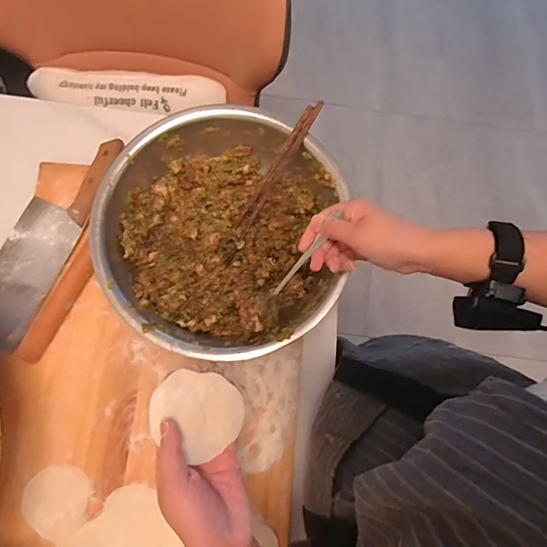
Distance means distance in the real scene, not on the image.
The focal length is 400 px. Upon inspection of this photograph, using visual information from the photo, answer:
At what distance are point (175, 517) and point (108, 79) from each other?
2.133 feet

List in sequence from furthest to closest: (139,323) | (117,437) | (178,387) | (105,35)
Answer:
(105,35) > (117,437) > (139,323) > (178,387)

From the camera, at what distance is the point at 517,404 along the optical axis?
0.23 meters

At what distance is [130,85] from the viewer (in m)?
0.66

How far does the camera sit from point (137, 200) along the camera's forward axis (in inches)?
19.27

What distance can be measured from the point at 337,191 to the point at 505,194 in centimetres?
110.5

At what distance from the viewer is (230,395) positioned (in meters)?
0.37

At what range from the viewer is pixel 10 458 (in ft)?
1.54

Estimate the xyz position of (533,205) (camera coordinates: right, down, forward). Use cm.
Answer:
(85.9, -22.6, 131.9)

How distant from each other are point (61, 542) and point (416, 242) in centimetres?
51.8

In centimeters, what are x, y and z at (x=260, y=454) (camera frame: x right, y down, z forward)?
(-1.6, 22.0, 48.5)

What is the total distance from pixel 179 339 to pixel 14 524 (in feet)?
0.95

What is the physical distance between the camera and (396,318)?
1.29m

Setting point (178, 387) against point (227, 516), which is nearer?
point (227, 516)

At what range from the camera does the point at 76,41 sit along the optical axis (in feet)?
2.06

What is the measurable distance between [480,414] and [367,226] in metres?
0.20

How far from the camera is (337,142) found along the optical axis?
4.380 feet

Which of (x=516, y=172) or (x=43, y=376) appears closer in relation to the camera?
(x=43, y=376)

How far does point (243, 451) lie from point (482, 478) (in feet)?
1.08

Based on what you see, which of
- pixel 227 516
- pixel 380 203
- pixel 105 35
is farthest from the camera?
pixel 380 203

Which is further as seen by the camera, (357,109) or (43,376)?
(357,109)

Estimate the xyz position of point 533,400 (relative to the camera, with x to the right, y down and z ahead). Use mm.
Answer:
(145, 71, 222)

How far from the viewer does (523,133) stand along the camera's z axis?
1409mm
